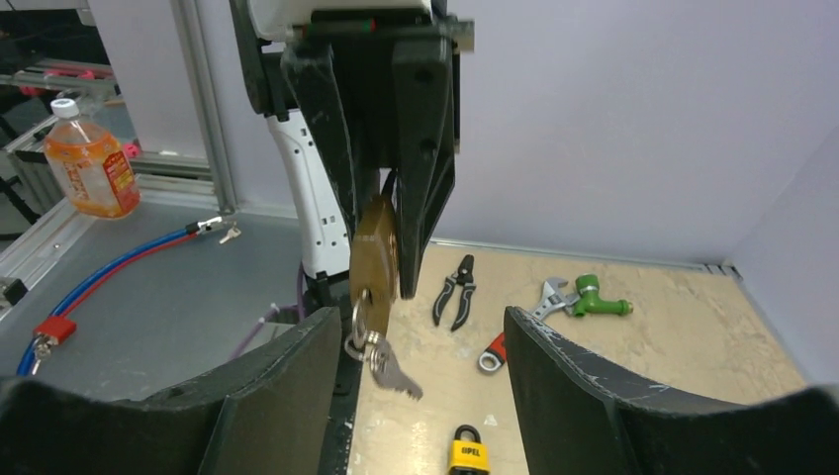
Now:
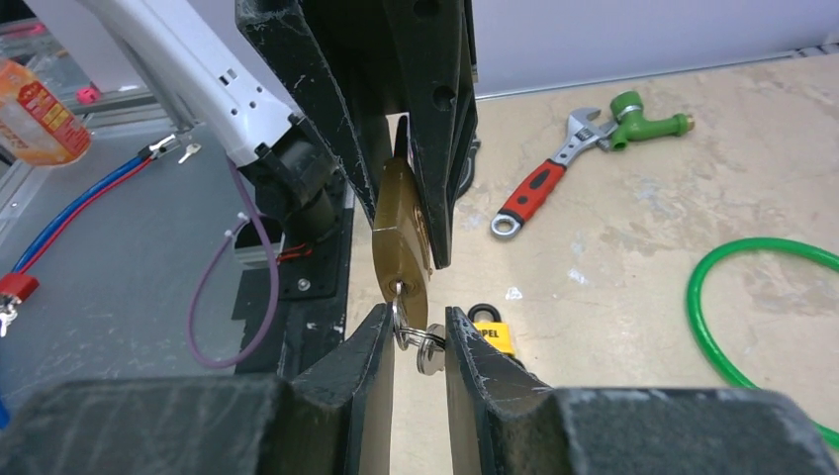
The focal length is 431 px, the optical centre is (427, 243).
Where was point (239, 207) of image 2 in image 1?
[276, 298]
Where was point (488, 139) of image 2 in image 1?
[481, 284]
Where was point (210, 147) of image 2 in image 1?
[247, 235]
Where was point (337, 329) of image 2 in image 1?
[347, 424]
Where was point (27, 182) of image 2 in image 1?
[70, 226]
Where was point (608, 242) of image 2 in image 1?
hidden
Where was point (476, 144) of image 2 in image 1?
[472, 288]
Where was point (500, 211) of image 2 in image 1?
[486, 349]
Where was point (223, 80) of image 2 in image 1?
[324, 220]
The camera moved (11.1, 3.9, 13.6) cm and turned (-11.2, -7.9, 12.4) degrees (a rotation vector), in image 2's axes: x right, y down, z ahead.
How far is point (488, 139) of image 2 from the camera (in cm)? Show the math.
In image 1: (481, 284)
Lens distortion: small
Corrected for the turn = (481, 284) rotated by (11.2, 7.9, -12.4) degrees = (541, 180)
Shift in x = 541 - 488 = 53 px
Pixels from centre = 541 - 427 = 114 px
Depth = (focal length × move right - pixels from centre × move ahead) / shift = (431 × 11.1 - 114 × 13.6) / 53 = (4784.1 - 1550.4) / 53 = 3233.7 / 53 = 61.0 cm
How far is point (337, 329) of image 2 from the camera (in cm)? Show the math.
In image 1: (347, 424)
Lens distortion: small
Corrected for the turn = (347, 424) rotated by (11.2, 7.9, -12.4) degrees = (439, 336)
Shift in x = 439 - 337 = 102 px
Pixels from centre = 439 - 427 = 12 px
Depth = (focal length × move right - pixels from centre × move ahead) / shift = (431 × 11.1 - 12 × 13.6) / 102 = (4784.1 - 163.2) / 102 = 4620.9 / 102 = 45.3 cm
